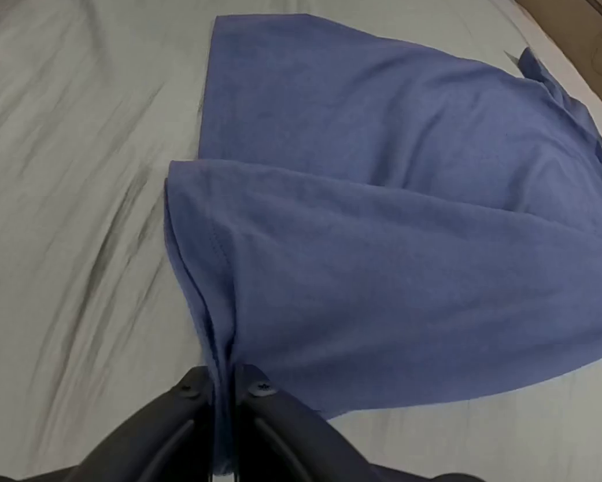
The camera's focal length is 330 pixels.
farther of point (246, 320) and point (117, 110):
Point (117, 110).
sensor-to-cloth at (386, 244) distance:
18.0 cm.
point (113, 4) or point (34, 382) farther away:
Point (113, 4).
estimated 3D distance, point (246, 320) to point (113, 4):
36.5 cm.
